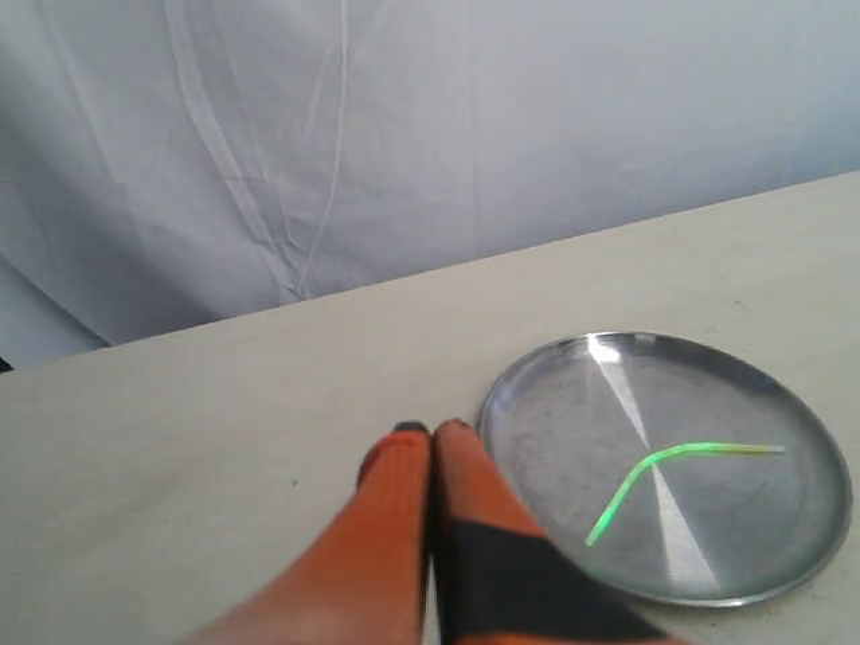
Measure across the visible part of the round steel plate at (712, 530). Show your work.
Physical size ≈ 25.4 cm
Edges: (549, 344), (792, 586)
Size in the image = sqrt((792 - 549)^2 + (586 - 344)^2) = 343 px
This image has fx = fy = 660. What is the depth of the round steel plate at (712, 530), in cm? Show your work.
Distance from the camera = focal length * physical size / size in the image = 660 * 25.4 / 343 = 48.9 cm
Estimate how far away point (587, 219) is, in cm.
93.7
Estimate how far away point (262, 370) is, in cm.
61.1
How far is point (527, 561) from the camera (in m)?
0.074
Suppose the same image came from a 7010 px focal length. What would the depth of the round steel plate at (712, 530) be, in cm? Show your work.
Distance from the camera = focal length * physical size / size in the image = 7010 * 25.4 / 343 = 519.1 cm
